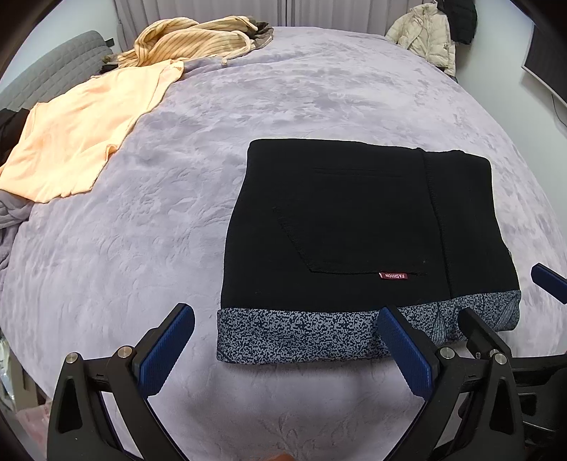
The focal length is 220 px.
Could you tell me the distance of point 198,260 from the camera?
7.75 inches

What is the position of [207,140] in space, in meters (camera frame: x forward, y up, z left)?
(0.298, 0.136, 0.113)

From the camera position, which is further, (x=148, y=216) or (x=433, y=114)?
(x=433, y=114)

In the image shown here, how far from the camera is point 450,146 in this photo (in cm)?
28.8

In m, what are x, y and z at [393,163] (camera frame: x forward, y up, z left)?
(0.188, 0.066, -0.106)

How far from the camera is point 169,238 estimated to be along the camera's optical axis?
0.212 m

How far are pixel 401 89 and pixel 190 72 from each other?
22.57 inches

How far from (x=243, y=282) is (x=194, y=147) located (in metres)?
0.241

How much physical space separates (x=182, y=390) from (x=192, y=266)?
4.52 inches

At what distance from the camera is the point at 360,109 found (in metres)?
0.328

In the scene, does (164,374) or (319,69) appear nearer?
(164,374)

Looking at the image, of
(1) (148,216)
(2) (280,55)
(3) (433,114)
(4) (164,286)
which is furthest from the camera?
(2) (280,55)

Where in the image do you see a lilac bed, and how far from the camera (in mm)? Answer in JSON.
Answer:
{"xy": [140, 247], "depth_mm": 208}

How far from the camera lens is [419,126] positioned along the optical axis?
0.313 meters

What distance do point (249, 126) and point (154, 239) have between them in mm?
213

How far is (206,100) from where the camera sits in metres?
0.361

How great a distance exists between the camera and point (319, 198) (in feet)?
0.566

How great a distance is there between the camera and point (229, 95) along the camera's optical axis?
0.363 meters
